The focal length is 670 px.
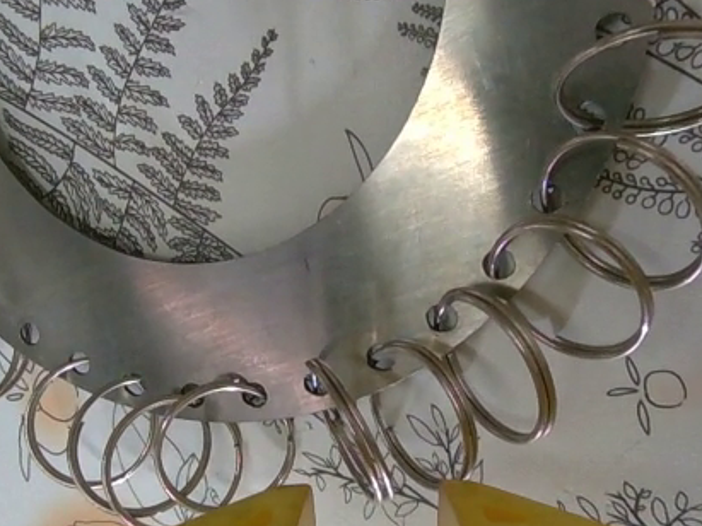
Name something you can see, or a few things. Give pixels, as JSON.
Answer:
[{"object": "wire split ring", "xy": [595, 287]}]

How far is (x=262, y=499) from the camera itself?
83 millimetres

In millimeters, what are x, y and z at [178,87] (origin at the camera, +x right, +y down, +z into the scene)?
(-28, -28, 108)

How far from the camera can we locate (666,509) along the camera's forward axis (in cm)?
9.4

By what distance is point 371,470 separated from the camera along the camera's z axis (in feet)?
0.355

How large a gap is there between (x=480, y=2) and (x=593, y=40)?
16 mm

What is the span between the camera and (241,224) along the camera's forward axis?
108 millimetres

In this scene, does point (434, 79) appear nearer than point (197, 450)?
Yes

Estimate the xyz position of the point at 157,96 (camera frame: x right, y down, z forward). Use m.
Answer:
(-0.031, -0.027, 0.109)

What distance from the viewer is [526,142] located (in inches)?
3.63

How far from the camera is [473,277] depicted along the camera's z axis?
0.321ft

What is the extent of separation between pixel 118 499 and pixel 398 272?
0.232 feet

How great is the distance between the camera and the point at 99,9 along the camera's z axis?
4.34 inches

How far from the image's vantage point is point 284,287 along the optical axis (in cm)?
10.8

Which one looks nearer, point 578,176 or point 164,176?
point 578,176

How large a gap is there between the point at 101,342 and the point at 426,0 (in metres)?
0.080
